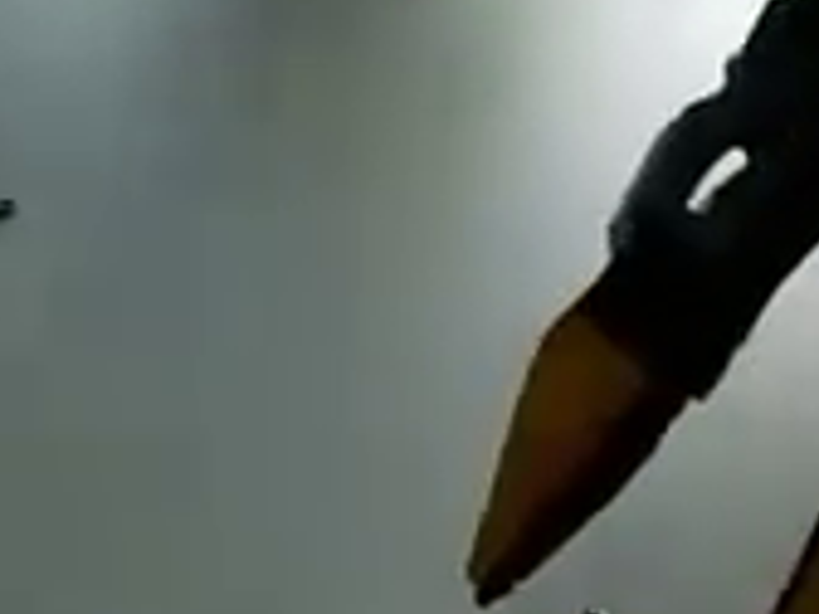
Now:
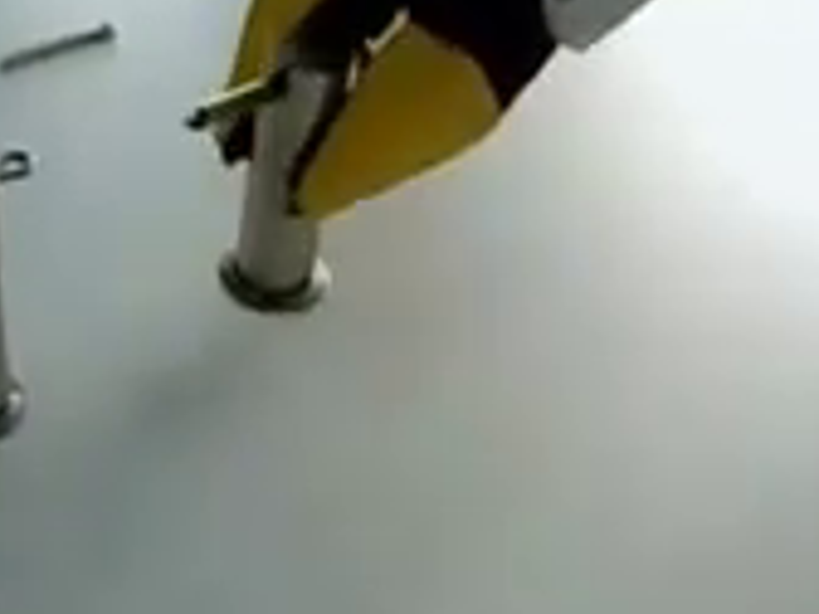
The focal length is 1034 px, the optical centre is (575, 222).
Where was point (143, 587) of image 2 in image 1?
out of view
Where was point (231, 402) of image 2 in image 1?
out of view
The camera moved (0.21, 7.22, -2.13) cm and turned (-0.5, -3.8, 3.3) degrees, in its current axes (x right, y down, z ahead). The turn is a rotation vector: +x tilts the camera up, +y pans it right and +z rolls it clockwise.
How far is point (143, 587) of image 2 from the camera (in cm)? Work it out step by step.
Same point in image 1: out of view, so can't triangulate
Depth: about 17.7 cm
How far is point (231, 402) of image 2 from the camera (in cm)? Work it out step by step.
Same point in image 1: out of view, so can't triangulate
Depth: about 22.6 cm
